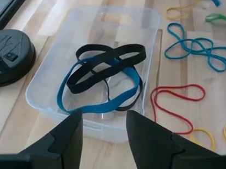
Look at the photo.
| the bin at pixel column 46, row 76 offset left or right of the fingertips | Left: 8.9 cm |
| the bin at pixel column 46, row 76 approach-axis distance ahead of gripper | 21.8 cm |
